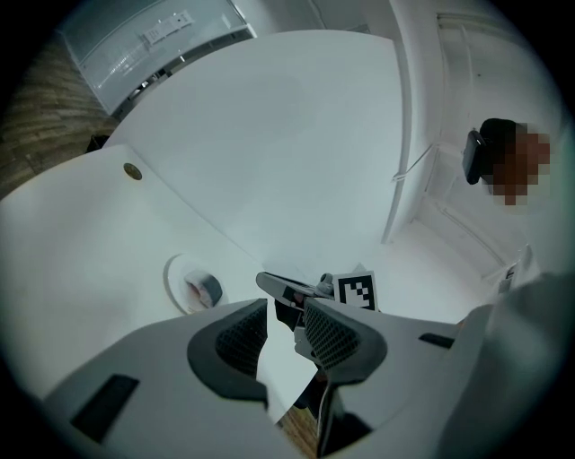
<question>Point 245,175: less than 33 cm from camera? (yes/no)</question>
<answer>No.</answer>
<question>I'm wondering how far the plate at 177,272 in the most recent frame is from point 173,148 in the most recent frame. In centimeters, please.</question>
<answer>37.0 cm.</answer>
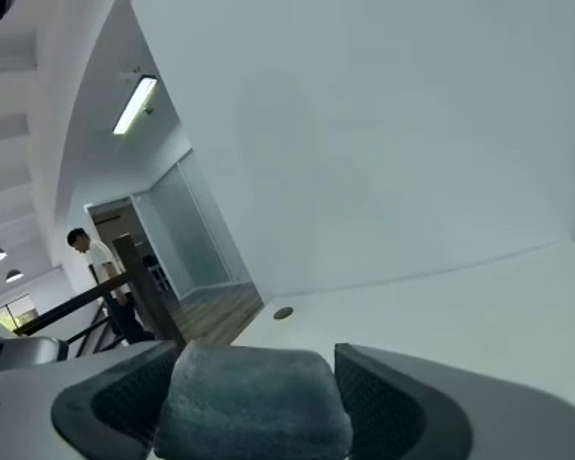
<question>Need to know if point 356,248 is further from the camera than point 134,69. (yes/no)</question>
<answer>No.</answer>
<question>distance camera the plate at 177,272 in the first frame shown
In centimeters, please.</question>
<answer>21.9 cm.</answer>
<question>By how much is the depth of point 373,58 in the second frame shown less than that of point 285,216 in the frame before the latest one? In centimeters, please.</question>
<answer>27.0 cm.</answer>
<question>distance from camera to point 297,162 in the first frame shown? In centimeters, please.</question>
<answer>54.3 cm.</answer>
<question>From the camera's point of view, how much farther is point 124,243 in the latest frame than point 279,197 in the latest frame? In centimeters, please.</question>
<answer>84.8 cm.</answer>
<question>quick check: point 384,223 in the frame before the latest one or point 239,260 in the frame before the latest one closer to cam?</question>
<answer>Point 239,260 in the frame before the latest one.</answer>
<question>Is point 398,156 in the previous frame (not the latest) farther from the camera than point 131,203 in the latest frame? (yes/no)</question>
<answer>No.</answer>
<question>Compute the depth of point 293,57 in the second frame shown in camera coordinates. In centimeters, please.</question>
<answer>47.9 cm.</answer>
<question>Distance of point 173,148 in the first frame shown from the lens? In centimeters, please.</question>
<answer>30.4 cm.</answer>
